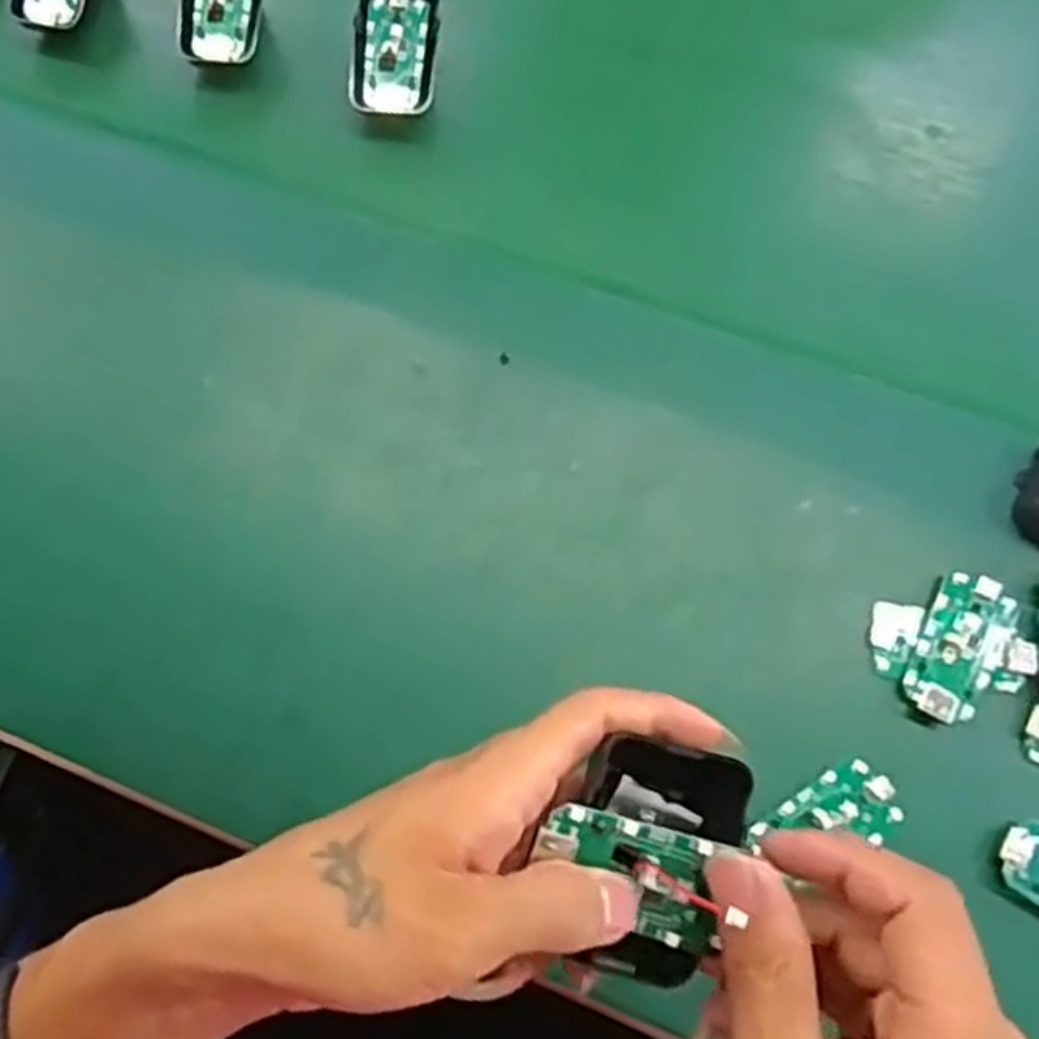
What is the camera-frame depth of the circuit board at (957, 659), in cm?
42.2
